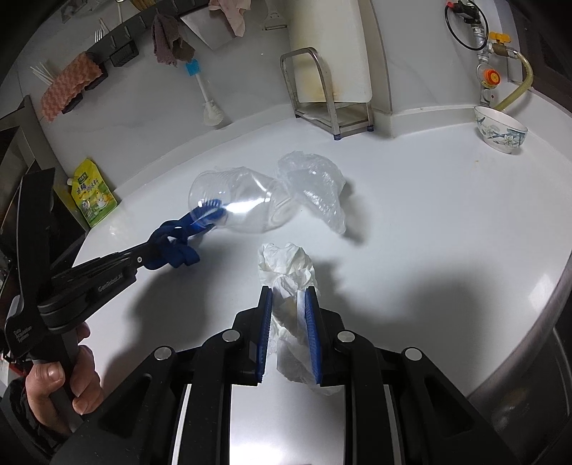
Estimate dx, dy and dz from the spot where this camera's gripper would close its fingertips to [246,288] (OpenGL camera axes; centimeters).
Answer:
(-3.6, -0.2, -5.8)

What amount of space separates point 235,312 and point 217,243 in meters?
0.093

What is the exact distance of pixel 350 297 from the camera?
0.513 ft

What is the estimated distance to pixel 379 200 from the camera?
0.709 ft

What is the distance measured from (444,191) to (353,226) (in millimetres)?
126

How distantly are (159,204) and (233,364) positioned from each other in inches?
15.34

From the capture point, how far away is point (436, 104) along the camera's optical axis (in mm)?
283

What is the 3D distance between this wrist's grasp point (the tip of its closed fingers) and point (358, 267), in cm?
7.2

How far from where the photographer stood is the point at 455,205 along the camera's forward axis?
0.182 metres

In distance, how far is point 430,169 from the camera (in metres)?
0.232

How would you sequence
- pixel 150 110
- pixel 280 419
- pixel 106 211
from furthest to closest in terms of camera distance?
pixel 106 211
pixel 150 110
pixel 280 419

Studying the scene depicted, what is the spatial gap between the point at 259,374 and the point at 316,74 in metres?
0.402

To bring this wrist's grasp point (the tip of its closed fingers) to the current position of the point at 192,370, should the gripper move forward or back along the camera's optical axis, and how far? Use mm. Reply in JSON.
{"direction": "back", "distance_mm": 65}

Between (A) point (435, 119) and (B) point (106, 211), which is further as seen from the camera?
(B) point (106, 211)

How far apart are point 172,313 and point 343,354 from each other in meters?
0.178

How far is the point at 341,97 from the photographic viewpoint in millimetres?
267

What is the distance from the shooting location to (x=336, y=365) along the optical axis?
0.221 feet

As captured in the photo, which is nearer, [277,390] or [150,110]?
[277,390]

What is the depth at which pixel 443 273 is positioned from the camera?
0.143m

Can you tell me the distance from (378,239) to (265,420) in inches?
6.68

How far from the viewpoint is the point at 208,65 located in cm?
35.0

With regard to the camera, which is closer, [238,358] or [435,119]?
[238,358]

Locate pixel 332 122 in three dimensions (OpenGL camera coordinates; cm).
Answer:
(7.4, 20.0, -31.7)

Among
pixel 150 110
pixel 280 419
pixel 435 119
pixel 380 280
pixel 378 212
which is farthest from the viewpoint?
pixel 150 110

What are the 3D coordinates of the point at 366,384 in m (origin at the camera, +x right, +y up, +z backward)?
(0.024, -0.042, -0.053)

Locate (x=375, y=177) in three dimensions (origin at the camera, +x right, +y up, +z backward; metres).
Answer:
(0.107, 0.081, -0.244)

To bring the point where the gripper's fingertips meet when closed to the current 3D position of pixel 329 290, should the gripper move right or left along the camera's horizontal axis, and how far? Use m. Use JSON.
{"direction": "right", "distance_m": 0.031}
